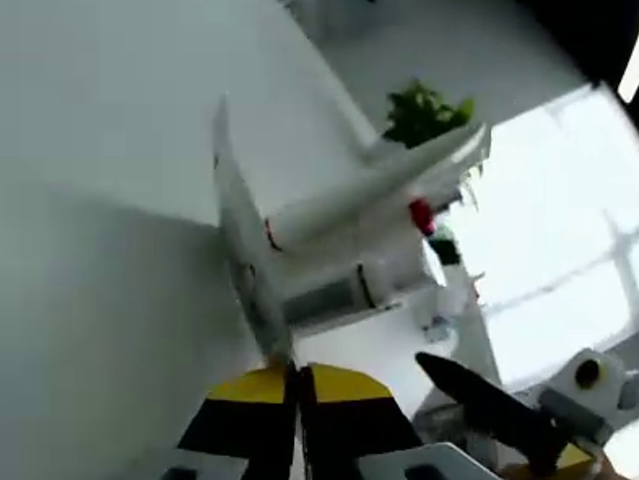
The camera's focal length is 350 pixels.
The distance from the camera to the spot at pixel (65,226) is 12.3cm.
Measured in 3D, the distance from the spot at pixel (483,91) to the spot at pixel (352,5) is 148.3cm.
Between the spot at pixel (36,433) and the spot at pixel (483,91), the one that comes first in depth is the spot at pixel (36,433).
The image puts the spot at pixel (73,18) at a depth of 15.0cm.
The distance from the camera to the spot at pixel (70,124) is 13.8cm.
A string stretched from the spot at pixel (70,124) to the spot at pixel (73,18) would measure 9.4cm.
